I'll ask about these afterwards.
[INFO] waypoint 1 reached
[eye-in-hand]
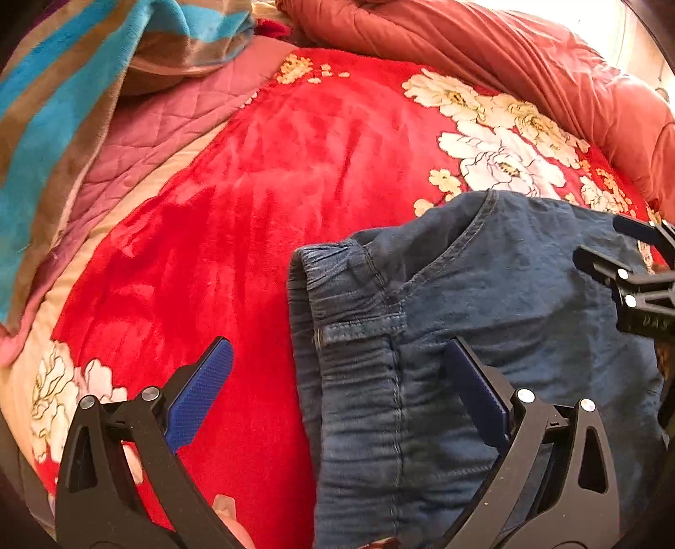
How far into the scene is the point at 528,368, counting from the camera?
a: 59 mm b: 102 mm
b

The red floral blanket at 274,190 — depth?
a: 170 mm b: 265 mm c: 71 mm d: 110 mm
a

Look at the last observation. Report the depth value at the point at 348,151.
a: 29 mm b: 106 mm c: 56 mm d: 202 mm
d

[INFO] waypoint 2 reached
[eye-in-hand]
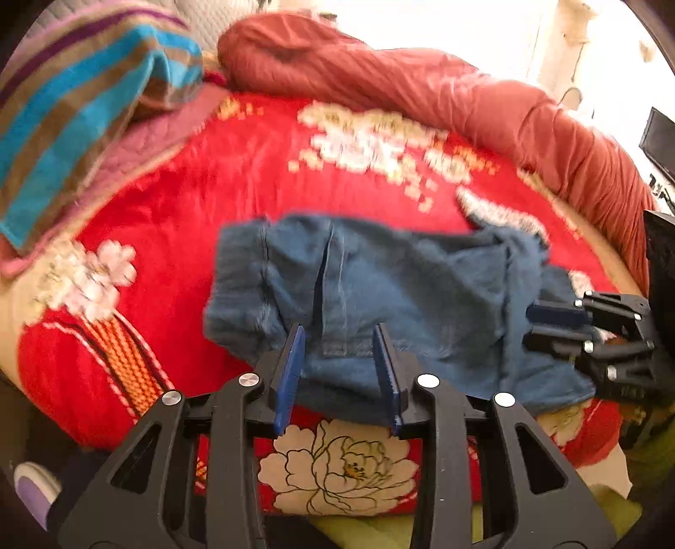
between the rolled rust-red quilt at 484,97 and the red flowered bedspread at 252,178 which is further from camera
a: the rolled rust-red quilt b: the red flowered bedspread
a

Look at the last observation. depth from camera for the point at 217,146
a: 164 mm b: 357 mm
b

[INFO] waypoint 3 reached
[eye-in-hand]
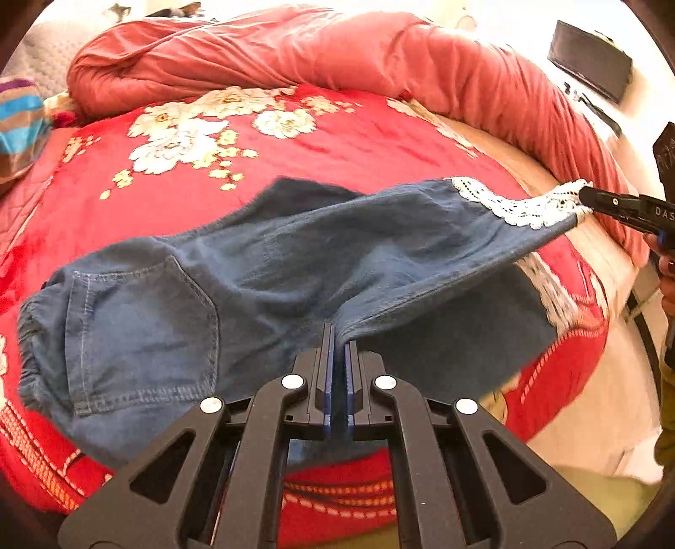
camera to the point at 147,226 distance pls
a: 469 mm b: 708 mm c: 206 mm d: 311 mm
c

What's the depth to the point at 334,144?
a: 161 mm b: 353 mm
b

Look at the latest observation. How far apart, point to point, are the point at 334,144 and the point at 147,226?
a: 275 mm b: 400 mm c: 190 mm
a

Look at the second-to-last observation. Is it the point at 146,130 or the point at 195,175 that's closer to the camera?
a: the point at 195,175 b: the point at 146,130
a

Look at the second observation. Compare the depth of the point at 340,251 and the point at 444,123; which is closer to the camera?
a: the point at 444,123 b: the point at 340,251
b

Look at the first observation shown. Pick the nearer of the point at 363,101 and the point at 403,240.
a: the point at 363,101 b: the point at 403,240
b

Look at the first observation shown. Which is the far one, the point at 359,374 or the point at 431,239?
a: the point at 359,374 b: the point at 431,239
b

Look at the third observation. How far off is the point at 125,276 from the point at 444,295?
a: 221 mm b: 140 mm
a

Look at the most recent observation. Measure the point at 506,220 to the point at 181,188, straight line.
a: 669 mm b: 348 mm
b

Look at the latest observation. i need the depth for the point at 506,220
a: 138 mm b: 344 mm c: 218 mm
c

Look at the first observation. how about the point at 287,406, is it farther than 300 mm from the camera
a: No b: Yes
a

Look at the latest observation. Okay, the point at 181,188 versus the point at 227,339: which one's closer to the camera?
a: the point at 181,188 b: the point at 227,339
b

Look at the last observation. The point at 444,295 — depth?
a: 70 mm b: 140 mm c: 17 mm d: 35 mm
b

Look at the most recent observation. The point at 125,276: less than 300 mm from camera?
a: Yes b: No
a

